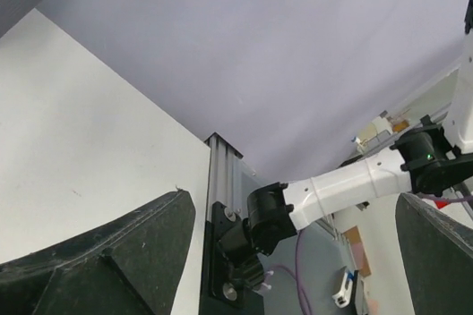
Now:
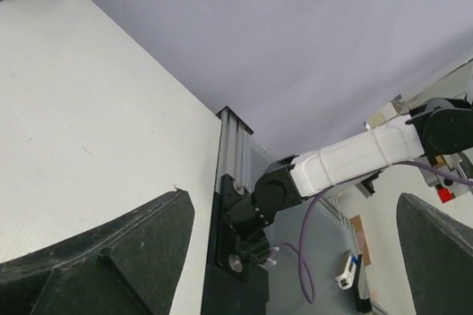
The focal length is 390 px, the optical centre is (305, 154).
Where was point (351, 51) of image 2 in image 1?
[334, 72]
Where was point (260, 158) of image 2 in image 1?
[250, 182]
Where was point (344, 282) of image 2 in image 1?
[341, 300]
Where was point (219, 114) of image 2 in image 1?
[208, 141]
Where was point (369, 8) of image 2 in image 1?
[349, 30]
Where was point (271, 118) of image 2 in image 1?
[260, 141]
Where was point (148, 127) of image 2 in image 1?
[136, 162]
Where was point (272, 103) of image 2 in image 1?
[260, 127]
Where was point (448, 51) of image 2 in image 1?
[429, 66]
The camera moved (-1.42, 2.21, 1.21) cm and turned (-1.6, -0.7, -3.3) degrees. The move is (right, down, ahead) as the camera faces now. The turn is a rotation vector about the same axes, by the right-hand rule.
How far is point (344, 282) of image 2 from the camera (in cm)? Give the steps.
In image 1: (341, 300)
Lens distortion: small
Without the rotation = (341, 300) rotated by (1.6, 0.7, 3.3) degrees = (337, 290)
Disparity in y = 290 - 282 = 8 px, too small to triangulate
Depth by eye ≈ 90.8 cm
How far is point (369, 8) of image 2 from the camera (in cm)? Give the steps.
In image 1: (349, 30)
Lens distortion: small
Without the rotation = (349, 30) rotated by (1.6, 0.7, 3.3) degrees = (362, 21)
Disparity in y = 21 - 8 = 13 px
Pixels from centre = 21 - 154 = -133 px
Depth = (focal length × move down - pixels from centre × move ahead) / disparity = (390 × 2.21 - (-133) × 1.21) / 13 = (861.9 - (-160.93)) / 13 = 1022.83 / 13 = 78.7 cm
